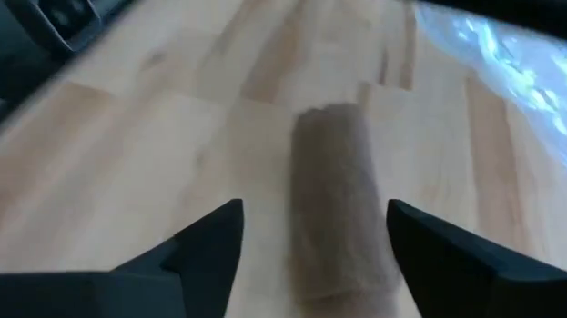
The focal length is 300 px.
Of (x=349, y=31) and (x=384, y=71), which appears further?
(x=349, y=31)

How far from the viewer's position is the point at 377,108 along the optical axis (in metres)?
0.226

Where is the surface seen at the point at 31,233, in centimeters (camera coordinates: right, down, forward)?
(-14.3, 4.2, 16.8)

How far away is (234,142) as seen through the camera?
0.206 metres

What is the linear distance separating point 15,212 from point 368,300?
8.17 inches

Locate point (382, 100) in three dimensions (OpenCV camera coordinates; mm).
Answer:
(78, -46, 231)

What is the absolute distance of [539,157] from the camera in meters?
0.203

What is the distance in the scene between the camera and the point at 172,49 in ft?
0.850

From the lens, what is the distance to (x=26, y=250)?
163 millimetres

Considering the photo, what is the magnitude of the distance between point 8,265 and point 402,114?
26.2 cm

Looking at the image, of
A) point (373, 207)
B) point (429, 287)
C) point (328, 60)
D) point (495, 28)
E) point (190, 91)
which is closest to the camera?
point (429, 287)

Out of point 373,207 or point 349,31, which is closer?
point 373,207

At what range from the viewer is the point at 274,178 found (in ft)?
0.624

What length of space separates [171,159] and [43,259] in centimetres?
8.6

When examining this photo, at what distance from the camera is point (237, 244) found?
0.098 m

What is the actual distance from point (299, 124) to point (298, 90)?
0.035 meters

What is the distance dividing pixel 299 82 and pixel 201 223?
0.179m

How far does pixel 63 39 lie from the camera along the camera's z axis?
0.229m

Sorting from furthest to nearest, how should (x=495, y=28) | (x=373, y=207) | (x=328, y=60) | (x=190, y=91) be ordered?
(x=495, y=28)
(x=328, y=60)
(x=190, y=91)
(x=373, y=207)

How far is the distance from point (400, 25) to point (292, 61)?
122 mm

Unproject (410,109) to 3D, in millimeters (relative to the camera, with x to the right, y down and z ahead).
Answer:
(98, -38, 226)

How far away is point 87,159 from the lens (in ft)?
0.641

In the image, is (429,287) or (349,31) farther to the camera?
(349,31)
